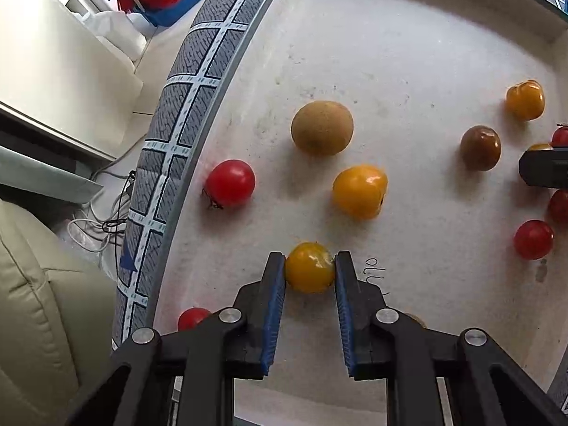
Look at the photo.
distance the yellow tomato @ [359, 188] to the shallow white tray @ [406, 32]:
4.4in
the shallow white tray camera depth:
6.1in
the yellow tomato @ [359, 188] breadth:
0.9in
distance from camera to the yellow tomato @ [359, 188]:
4.6in
